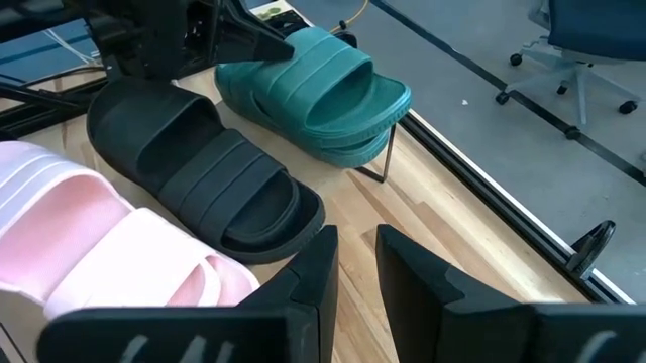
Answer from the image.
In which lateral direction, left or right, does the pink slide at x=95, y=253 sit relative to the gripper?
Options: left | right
left
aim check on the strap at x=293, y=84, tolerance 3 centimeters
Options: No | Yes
No
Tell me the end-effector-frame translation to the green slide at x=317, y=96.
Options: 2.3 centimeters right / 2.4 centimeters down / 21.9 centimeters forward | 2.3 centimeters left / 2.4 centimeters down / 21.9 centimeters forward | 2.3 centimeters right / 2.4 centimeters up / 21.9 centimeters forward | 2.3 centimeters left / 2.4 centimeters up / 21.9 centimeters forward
2.3 centimeters left / 2.4 centimeters up / 21.9 centimeters forward
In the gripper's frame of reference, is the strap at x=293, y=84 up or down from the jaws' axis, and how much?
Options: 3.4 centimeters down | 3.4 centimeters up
3.4 centimeters up
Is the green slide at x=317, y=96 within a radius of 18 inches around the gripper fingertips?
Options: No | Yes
Yes
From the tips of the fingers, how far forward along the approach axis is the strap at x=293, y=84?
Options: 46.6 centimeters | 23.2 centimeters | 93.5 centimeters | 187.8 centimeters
23.2 centimeters
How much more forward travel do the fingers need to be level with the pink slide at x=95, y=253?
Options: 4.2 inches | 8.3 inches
4.2 inches
